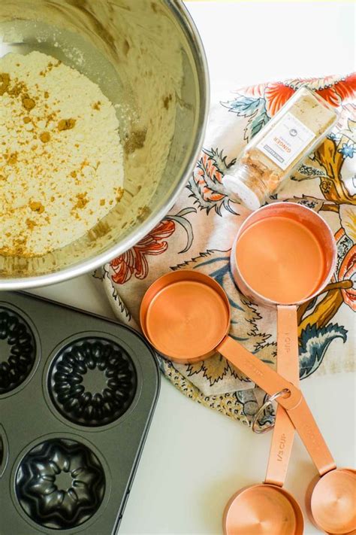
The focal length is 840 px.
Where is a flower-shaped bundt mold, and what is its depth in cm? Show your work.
Location: (60, 484)
Endpoints: (40, 524), (79, 442)
Apparent size = √((79 - 40)² + (524 - 442)²) = 91 px
True size ≈ 7.6 cm
Depth = focal length × true size / apparent size = 840 × 7.6 / 91 = 70.2 cm
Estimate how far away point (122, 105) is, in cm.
71.3
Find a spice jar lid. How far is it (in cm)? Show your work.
Location: (241, 189)
Endpoints: (230, 174), (255, 209)
Apparent size = √((255 - 230)² + (209 - 174)²) = 43 px
True size ≈ 3.6 cm
Depth = focal length × true size / apparent size = 840 × 3.6 / 43 = 70.3 cm
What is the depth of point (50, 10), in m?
0.706
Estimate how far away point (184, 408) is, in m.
0.727
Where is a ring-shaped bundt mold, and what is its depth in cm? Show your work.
Location: (92, 381)
Endpoints: (76, 423), (109, 339)
Apparent size = √((109 - 76)² + (423 - 339)²) = 90 px
True size ≈ 7.6 cm
Depth = focal length × true size / apparent size = 840 × 7.6 / 90 = 70.9 cm
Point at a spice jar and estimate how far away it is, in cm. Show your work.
Location: (279, 147)
Endpoints: (233, 199), (323, 99)
Apparent size = √((323 - 233)² + (199 - 99)²) = 135 px
True size ≈ 11.1 cm
Depth = focal length × true size / apparent size = 840 × 11.1 / 135 = 69.1 cm
